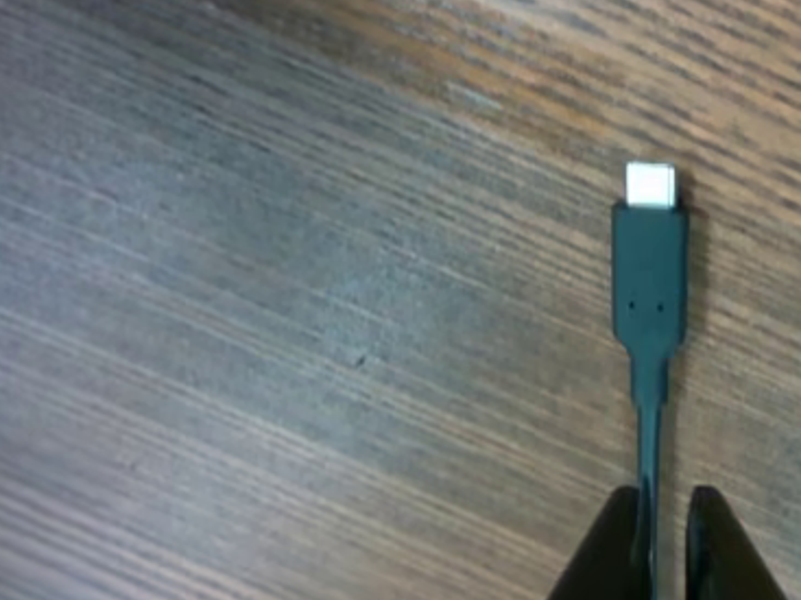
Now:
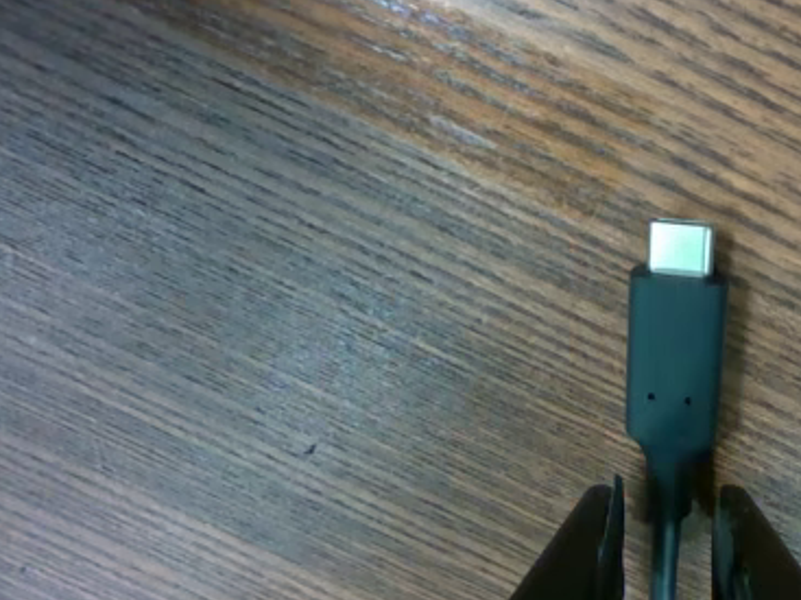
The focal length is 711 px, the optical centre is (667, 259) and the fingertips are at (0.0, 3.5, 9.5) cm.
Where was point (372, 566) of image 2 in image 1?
[413, 456]
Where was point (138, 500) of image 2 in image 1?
[223, 407]
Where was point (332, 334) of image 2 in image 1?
[376, 265]
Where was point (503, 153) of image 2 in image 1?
[507, 113]
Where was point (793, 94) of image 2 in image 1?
[736, 59]
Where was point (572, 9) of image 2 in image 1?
out of view
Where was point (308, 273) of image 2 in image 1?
[355, 216]
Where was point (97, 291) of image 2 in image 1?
[185, 235]
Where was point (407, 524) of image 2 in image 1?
[440, 421]
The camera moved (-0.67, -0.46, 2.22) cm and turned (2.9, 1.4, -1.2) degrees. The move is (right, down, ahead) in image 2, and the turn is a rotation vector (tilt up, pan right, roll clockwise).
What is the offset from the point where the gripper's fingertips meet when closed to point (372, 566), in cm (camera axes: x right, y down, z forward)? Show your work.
Same point in image 1: (413, 456)
Lens distortion: small
Without the rotation = (413, 456) rotated by (-2.9, -1.4, 1.2) degrees = (385, 492)
Parallax in y = 492 − 566 = -74 px
Pixels from centre = 492 − 259 = 233 px
Depth = (focal length × move down − pixels from centre × move ahead) / parallax = (711 × (-0.46) − 233 × 2.22) / (-74) = (-327.06 − 517.26) / (-74) = -844.32 / (-74) = 11.4 cm
Right of the camera = (x − centre x) × depth / focal length = (372 − 667) × 11.4 / 711 = -4.7 cm
Down from the camera = (y − centre y) × depth / focal length = (566 − 259) × 11.4 / 711 = 4.9 cm
From the fingertips = (right, down, depth) − fingertips = (-4.7, 4.9, 11.4) − (0.0, 3.5, 9.5) = (-4.7, 1.4, 1.9) cm
Between the fingers? no
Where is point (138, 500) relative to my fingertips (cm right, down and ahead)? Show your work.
Same point in image 1: (223, 407)
Lens distortion: small
Without the rotation = (223, 407) rotated by (-2.9, -1.4, 1.2) degrees = (190, 438)
Parallax in y = 438 − 500 = -62 px
Pixels from centre = 438 − 259 = 179 px
Depth = (focal length × move down − pixels from centre × move ahead) / parallax = (711 × (-0.46) − 179 × 2.22) / (-62) = (-327.06 − 397.38) / (-62) = -724.44 / (-62) = 11.7 cm
Right of the camera = (x − centre x) × depth / focal length = (138 − 667) × 11.7 / 711 = -8.7 cm
Down from the camera = (y − centre y) × depth / focal length = (500 − 259) × 11.7 / 711 = 4.0 cm
From the fingertips = (right, down, depth) − fingertips = (-8.7, 4.0, 11.7) − (0.0, 3.5, 9.5) = (-8.7, 0.5, 2.2) cm
Between the fingers? no
